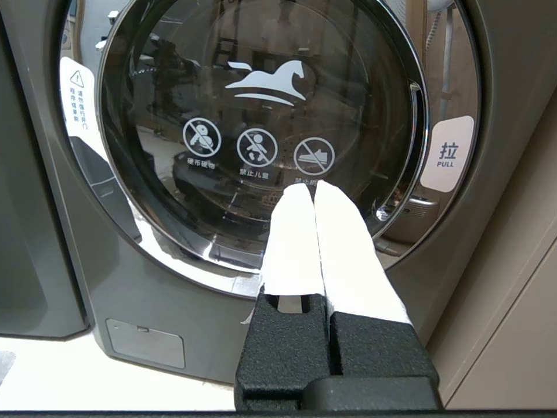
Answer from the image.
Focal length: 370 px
sensor-to-surface at [489, 356] distance: 63.6 cm.
straight-line distance the surface at [138, 94] to the surface at [124, 294]: 38.5 cm.
distance from the surface at [36, 310] to the surface at [497, 255]: 88.8 cm.
the surface at [36, 310] z-depth: 79.4 cm.
depth at the surface at [497, 255]: 56.5 cm.
